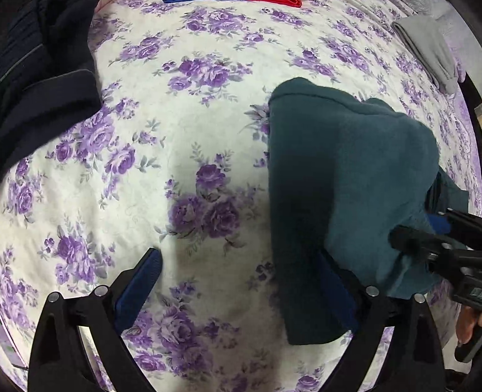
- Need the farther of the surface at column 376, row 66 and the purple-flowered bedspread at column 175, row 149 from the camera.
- Of the surface at column 376, row 66 and the purple-flowered bedspread at column 175, row 149, the one with the larger depth is the surface at column 376, row 66.
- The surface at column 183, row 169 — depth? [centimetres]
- The surface at column 183, row 169 has a depth from the camera of 10.9 cm.
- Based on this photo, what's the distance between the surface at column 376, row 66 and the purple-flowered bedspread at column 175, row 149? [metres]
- The surface at column 376, row 66 and the purple-flowered bedspread at column 175, row 149 are 0.281 m apart.
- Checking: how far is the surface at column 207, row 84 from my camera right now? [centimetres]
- From the lens, the surface at column 207, row 84 is about 12.2 cm away.
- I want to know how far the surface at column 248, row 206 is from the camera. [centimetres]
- From the viewpoint of this photo, the surface at column 248, row 206 is 11.1 cm away.
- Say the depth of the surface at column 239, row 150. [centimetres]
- The distance between the lens and the surface at column 239, row 150 is 11.6 cm.
